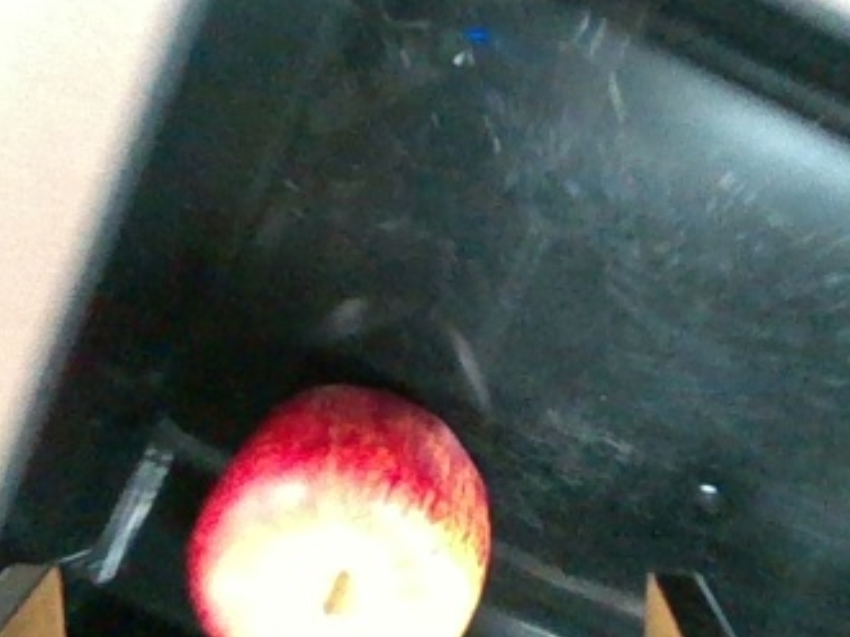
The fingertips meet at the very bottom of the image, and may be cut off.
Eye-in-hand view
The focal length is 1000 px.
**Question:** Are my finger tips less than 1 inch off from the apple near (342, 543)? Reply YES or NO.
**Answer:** NO

